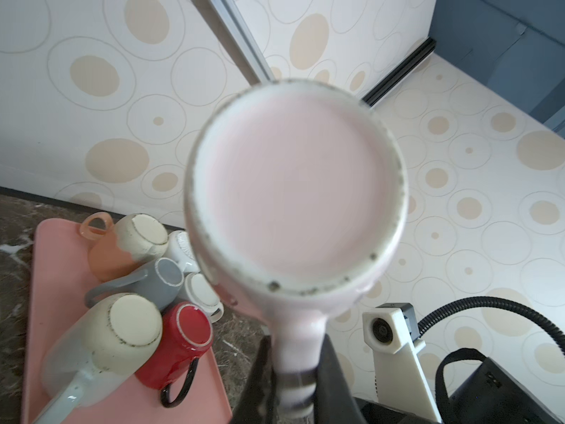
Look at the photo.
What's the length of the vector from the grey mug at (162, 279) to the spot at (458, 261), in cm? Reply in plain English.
The spot at (458, 261) lies at a distance from the grey mug at (162, 279) of about 69.1 cm.
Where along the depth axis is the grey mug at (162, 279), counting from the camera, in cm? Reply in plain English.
The distance between the lens and the grey mug at (162, 279) is 36.3 cm.
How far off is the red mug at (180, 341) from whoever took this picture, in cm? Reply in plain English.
Seen from the camera, the red mug at (180, 341) lies at a depth of 34.2 cm.
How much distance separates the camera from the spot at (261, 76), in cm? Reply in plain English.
Along the camera's viewing axis, the spot at (261, 76) is 47.7 cm out.
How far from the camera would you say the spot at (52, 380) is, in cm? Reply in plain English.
The spot at (52, 380) is at a depth of 26.6 cm.
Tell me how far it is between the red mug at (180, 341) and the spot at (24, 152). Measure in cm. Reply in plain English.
The straight-line distance between the red mug at (180, 341) and the spot at (24, 152) is 36.8 cm.
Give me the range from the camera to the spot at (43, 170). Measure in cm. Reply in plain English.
Measured from the camera, the spot at (43, 170) is 42.1 cm away.
